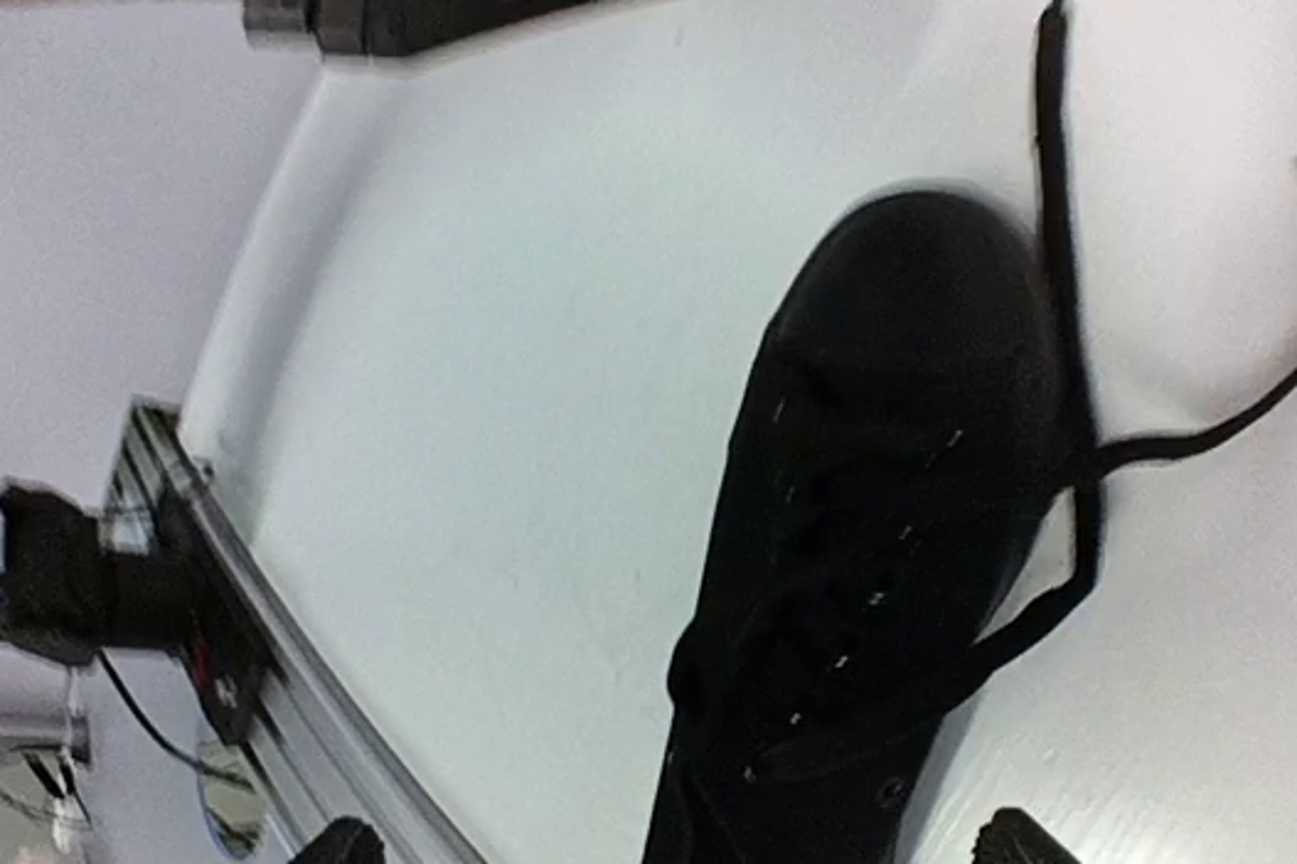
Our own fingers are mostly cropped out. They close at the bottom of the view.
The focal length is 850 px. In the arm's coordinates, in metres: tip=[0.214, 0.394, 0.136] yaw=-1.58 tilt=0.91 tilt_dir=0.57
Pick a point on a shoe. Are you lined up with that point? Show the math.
Shoe: at (914, 424)
Where the gripper would land if lowered vertically: (998, 736)
Error right in the image ~ -0.004 m
Error up in the image ~ 0.075 m
Image right, in the arm's axes = (cos(yaw), sin(yaw)) = (cos(-1.58), sin(-1.58)) = (-0.009, -1.000)
Image up, in the arm's axes = (-sin(yaw), cos(yaw)) = (1.000, -0.009)
Move = error right * image right + error up * image up = -0.004 * (-0.009, -1.000) + 0.075 * (1.000, -0.009) = (0.075, 0.003) m
Target = tip + move = (0.214, 0.394) + (0.075, 0.003) = (0.289, 0.397) m
Length of the move = sqrt(0.075**2 + 0.003**2) = 0.075 m
Lined up (within 0.02 m)? 0.075 >= 0.02, so no
